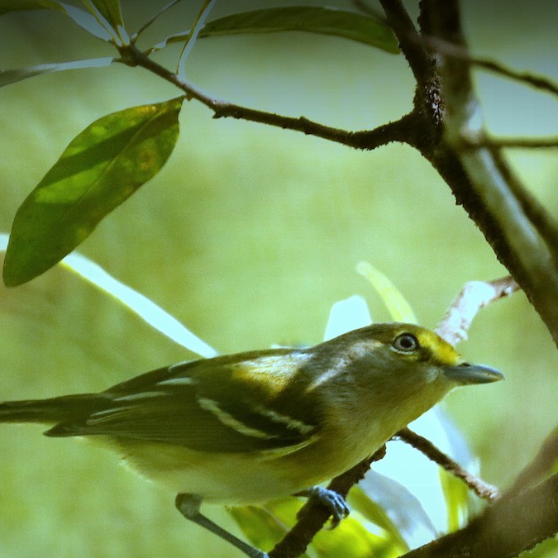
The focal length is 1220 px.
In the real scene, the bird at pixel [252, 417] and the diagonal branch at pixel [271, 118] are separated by 9.2 centimetres, point to point.
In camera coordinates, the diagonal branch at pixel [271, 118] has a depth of 20.2 centimetres.
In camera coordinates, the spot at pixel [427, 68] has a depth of 19.7 centimetres.
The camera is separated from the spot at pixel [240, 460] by 27.1 centimetres.
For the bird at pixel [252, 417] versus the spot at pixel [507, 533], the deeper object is the bird at pixel [252, 417].
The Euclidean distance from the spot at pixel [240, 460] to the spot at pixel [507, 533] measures 10.2 centimetres.
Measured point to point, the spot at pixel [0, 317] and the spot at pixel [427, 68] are 20.6 centimetres apart.
